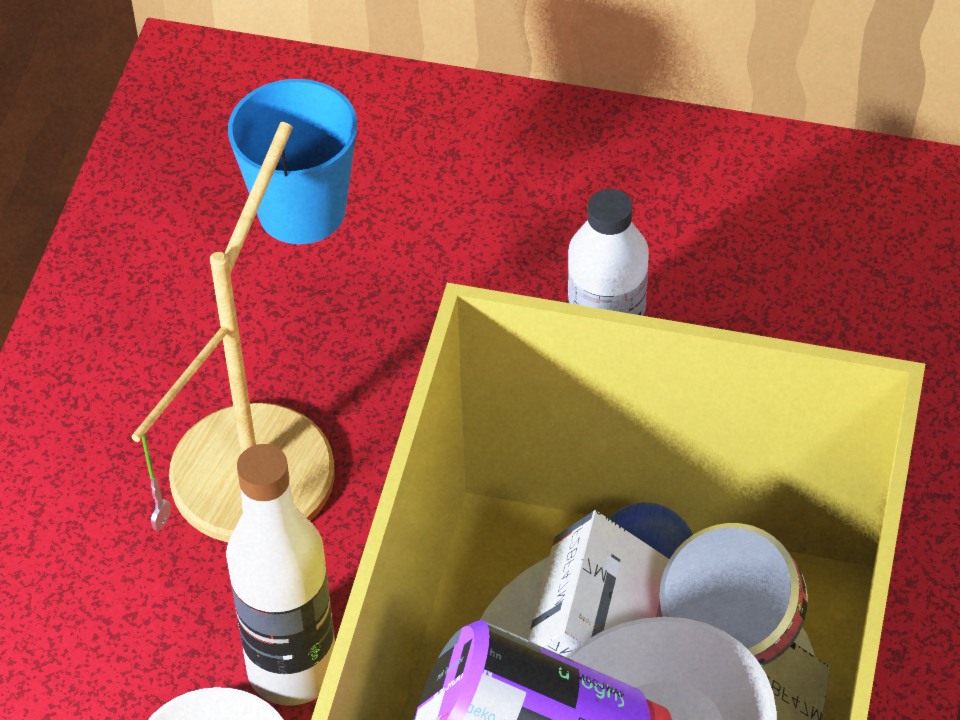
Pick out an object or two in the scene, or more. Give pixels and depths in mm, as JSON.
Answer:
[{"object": "bottle", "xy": [279, 584], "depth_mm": 1593}, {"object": "can", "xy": [738, 587], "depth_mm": 1551}]

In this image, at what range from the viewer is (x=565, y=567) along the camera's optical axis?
1.581m

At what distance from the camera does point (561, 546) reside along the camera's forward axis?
1.604m

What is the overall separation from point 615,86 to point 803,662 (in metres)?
0.567

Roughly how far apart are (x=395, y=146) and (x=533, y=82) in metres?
0.125

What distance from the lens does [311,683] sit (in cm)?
169.1

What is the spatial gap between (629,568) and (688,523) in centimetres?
18.8

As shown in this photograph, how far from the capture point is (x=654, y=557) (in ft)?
5.269

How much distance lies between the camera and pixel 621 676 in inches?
60.25

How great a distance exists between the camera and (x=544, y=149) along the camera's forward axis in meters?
1.998

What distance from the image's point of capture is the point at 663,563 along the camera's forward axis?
5.277ft

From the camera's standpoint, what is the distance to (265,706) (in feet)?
5.497

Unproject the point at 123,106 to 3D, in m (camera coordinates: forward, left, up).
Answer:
(2.034, 0.278, 0.198)

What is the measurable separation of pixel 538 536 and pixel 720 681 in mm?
298

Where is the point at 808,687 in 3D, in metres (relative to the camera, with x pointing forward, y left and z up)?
(1.635, -0.206, -0.205)

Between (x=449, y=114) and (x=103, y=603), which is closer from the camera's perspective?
(x=103, y=603)

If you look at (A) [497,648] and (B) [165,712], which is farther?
(B) [165,712]

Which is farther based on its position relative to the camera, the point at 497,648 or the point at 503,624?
the point at 503,624
